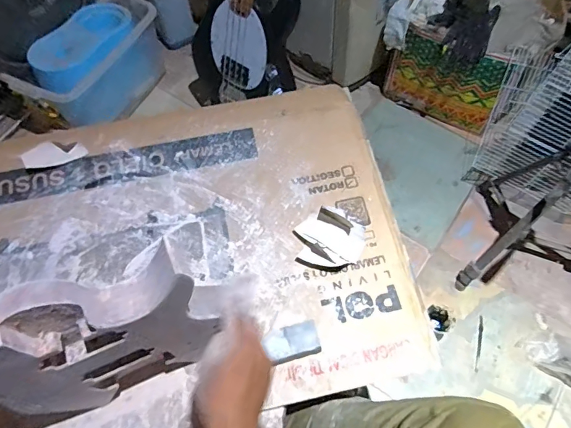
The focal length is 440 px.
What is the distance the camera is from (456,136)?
52.82 inches

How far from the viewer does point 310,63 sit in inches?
53.21

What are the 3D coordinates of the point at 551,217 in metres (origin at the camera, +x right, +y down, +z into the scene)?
(0.728, 0.008, 1.187)

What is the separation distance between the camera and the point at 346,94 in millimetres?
831

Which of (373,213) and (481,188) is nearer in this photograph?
(373,213)

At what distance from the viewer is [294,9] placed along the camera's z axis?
39.04 inches

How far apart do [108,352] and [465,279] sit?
87.0 centimetres

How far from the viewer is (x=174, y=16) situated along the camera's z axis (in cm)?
137.1

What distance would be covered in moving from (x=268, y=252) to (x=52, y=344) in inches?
13.79

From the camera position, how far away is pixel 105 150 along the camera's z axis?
2.580 ft

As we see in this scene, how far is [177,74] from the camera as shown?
1478 millimetres

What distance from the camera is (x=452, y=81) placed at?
1.202 meters

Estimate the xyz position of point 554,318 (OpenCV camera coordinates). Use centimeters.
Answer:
(66.4, 25.7, 107.2)

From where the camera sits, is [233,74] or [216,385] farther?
[233,74]

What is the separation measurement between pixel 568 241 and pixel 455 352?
45.5 cm

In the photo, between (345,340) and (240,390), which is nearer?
(240,390)

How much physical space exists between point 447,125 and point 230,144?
0.837 meters

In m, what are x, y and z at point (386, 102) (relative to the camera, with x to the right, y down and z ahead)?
(0.322, -0.355, 1.395)

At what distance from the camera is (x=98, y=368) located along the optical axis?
1.630 ft

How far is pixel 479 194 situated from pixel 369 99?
0.448m

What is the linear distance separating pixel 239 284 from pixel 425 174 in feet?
3.065

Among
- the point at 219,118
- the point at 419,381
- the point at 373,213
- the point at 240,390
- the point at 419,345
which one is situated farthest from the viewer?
the point at 419,381

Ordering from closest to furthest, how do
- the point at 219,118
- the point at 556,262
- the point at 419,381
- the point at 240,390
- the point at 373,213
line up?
the point at 240,390
the point at 373,213
the point at 219,118
the point at 419,381
the point at 556,262
